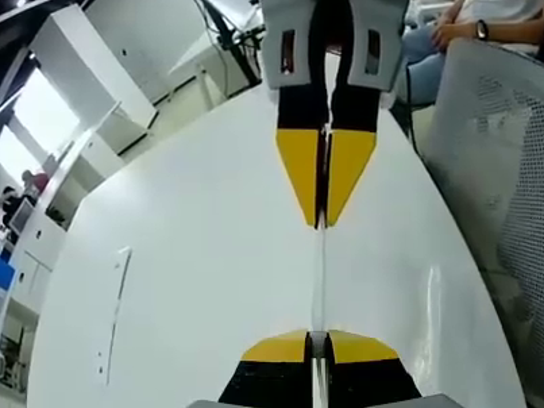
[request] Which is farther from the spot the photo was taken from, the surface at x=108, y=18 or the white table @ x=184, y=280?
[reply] The surface at x=108, y=18.
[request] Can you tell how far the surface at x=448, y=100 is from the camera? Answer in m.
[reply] ~0.268 m.
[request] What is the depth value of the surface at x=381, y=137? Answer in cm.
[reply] ~40.7 cm.
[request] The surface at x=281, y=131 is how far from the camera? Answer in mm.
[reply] ~149 mm.
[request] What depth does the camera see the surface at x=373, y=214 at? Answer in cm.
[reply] ~33.4 cm.
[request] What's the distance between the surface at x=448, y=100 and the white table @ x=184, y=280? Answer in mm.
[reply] ~453 mm.
